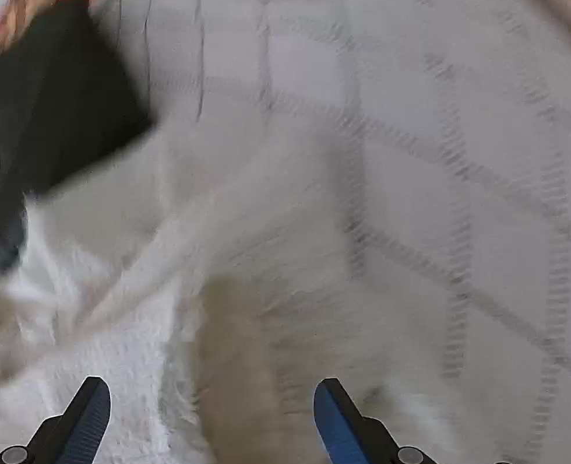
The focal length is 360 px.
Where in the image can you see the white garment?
[127, 349]

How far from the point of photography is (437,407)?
0.510 feet

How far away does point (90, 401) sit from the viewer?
0.09 meters

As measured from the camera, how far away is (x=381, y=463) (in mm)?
71

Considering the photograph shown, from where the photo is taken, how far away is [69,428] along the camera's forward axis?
2.73 inches

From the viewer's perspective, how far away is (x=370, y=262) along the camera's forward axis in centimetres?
19.2

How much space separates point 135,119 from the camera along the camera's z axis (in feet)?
0.88

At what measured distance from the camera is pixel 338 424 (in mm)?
90
